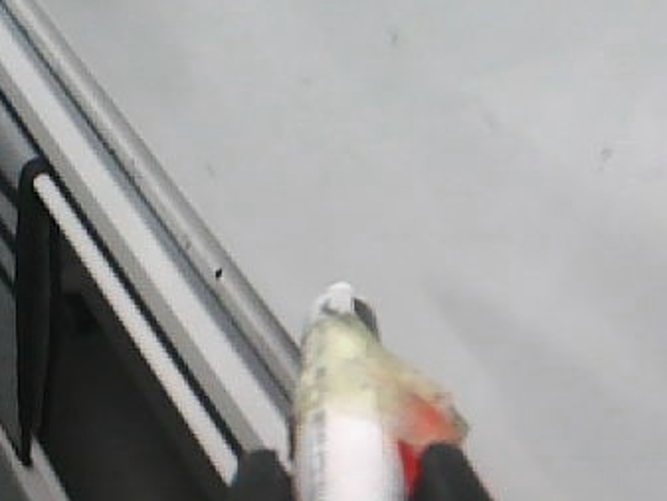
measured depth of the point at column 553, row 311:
235 millimeters
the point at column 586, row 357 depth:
231 millimeters
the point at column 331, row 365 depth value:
135 millimeters
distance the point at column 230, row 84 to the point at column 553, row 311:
149 millimeters
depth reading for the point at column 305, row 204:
313 millimeters
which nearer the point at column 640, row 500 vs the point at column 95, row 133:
The point at column 640, row 500
